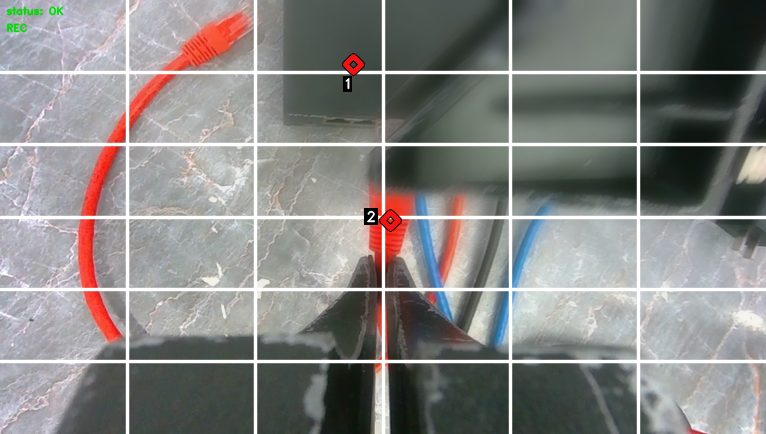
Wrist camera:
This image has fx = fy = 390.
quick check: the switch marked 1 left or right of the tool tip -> Left.
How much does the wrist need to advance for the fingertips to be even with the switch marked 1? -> 105 millimetres.
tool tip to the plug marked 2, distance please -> 32 millimetres.
